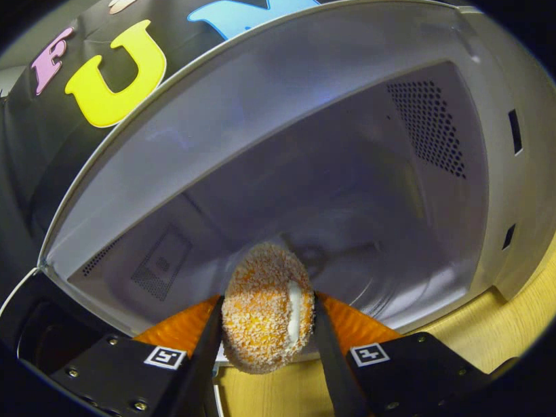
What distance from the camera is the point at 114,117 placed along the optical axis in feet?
1.131

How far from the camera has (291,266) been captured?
0.122 meters

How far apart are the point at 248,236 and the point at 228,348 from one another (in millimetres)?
249

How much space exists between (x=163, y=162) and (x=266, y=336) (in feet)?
0.340

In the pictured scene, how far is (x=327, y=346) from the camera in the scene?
0.273 feet

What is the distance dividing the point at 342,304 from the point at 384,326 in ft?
0.120

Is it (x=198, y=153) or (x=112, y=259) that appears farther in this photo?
(x=112, y=259)

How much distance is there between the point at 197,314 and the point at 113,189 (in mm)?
90

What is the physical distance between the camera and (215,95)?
51 millimetres

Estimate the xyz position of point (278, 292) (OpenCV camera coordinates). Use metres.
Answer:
(0.001, 0.051, 0.109)

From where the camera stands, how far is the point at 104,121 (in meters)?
0.343

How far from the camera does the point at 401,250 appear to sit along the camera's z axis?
18.3 cm

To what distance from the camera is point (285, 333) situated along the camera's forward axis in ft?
0.320

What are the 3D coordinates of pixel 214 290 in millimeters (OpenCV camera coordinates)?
(-81, 122, 257)

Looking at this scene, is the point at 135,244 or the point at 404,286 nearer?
the point at 404,286

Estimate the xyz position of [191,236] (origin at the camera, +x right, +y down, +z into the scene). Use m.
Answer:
(-0.131, 0.050, 0.310)

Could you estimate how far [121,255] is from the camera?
0.180 meters

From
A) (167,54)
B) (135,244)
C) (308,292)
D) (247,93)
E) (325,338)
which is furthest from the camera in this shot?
(167,54)

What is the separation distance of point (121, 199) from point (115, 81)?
1.685ft

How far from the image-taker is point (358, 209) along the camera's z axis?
0.266m

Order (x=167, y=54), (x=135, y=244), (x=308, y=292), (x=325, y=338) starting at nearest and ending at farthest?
(x=325, y=338) < (x=308, y=292) < (x=135, y=244) < (x=167, y=54)

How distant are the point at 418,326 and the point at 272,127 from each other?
18.6 centimetres
